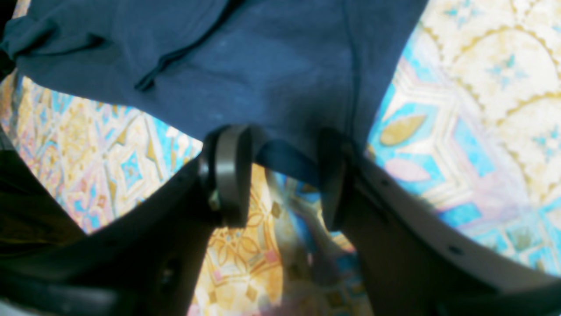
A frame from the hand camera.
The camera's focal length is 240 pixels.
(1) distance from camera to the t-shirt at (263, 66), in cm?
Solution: The distance from the camera to the t-shirt at (263, 66) is 12.6 centimetres.
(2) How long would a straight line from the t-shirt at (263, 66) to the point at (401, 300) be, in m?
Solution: The direct distance between the t-shirt at (263, 66) and the point at (401, 300) works out to 0.115 metres.
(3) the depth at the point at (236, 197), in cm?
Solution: The estimated depth of the point at (236, 197) from the camera is 8.6 centimetres.
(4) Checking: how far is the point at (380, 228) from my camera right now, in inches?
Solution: The point at (380, 228) has a depth from the camera of 2.8 inches.
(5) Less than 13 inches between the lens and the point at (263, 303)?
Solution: Yes
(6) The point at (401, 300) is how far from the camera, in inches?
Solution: The range from the camera to the point at (401, 300) is 2.6 inches.
